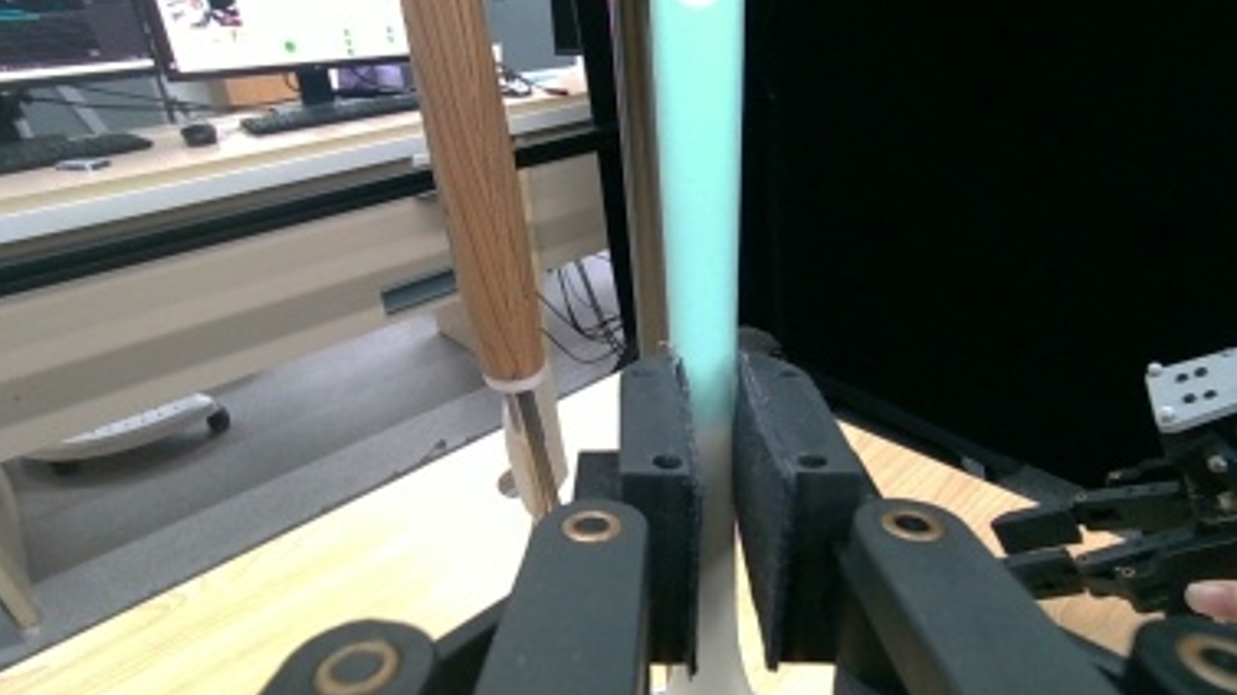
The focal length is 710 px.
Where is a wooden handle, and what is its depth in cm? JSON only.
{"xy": [438, 18], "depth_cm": 13.8}
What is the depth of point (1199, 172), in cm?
76.3
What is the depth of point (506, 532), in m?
0.54
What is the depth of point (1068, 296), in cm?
92.3
